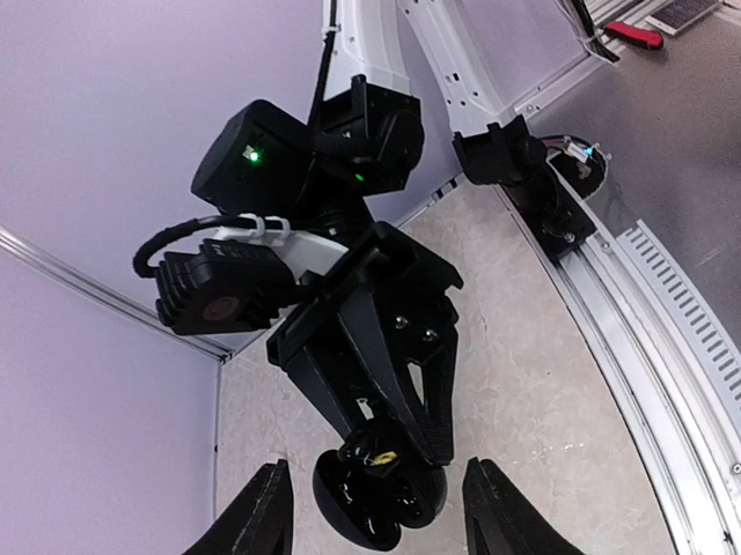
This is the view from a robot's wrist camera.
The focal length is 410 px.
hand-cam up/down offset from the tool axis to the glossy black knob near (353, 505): Down 2.0 in.
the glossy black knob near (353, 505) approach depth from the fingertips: 1.0 in.
